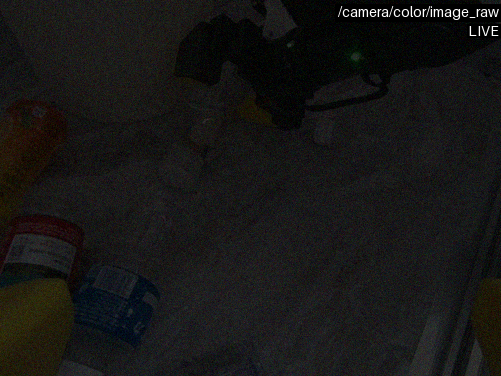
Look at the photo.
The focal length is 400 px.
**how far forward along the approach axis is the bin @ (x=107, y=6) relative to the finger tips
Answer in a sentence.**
In the gripper's forward direction, the gap from the tips to the bin @ (x=107, y=6) measures 30.7 cm.

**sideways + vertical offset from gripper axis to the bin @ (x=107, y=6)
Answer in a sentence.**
The sideways and vertical offset from the gripper's axis to the bin @ (x=107, y=6) is 14.6 cm left and 3.4 cm up.

